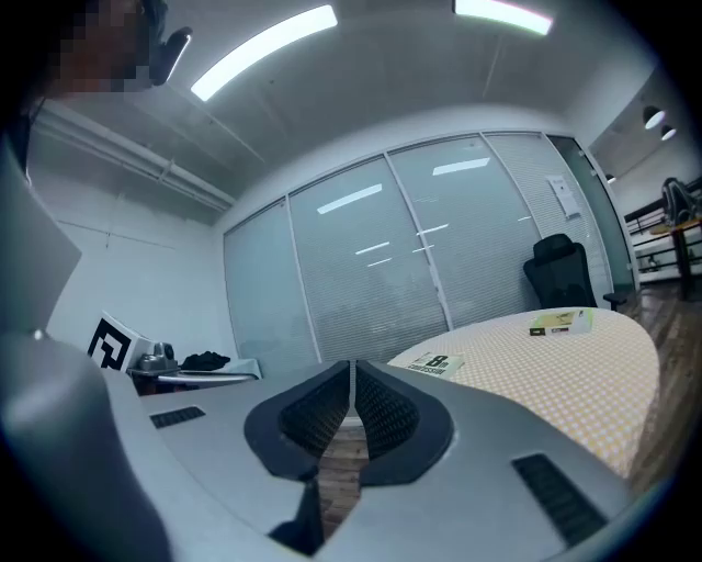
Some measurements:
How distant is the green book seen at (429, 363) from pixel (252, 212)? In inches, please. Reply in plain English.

The segment joining pixel (252, 212) and the green book seen at (429, 363) has a length of 83 inches.

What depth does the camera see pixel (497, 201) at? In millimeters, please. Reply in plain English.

Looking through the camera, pixel (497, 201) is about 1078 millimeters away.

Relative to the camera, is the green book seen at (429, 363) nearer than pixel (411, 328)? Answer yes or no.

yes

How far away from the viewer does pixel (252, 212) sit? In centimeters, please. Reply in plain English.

Seen from the camera, pixel (252, 212) lies at a depth of 167 centimeters.

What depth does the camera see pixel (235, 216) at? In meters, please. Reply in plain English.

Along the camera's viewing axis, pixel (235, 216) is 1.78 meters out.

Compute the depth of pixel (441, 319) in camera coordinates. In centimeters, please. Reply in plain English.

The camera is separated from pixel (441, 319) by 114 centimeters.

